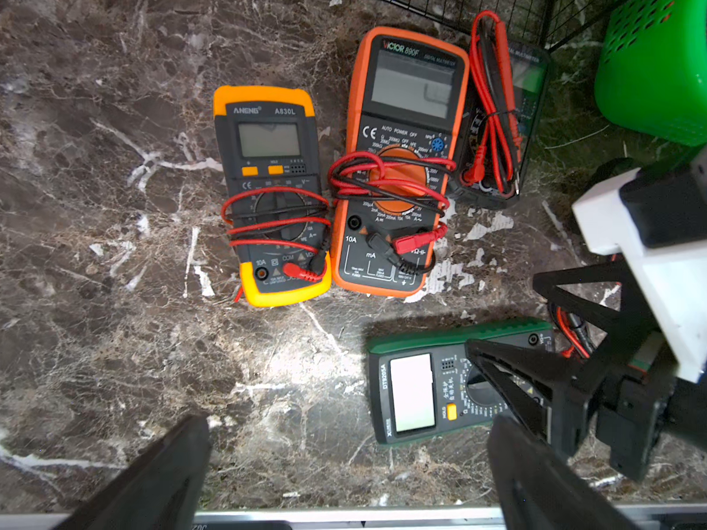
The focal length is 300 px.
Q: Pick the farther one: the spot at pixel (240, 349) or the spot at pixel (404, 83).
A: spot at pixel (240, 349)
Q: Could you estimate how far the spot at pixel (71, 438) is from the camera in meters? Leave out the unit.
A: 0.241
Q: Which is nearer to the camera, would you say: the spot at pixel (21, 188) or the spot at pixel (691, 214)?
A: spot at pixel (691, 214)
Q: Please compute the straight-line distance between the spot at pixel (404, 83) and the spot at pixel (691, 214). (in meters) Leave out the unit.
A: 0.165
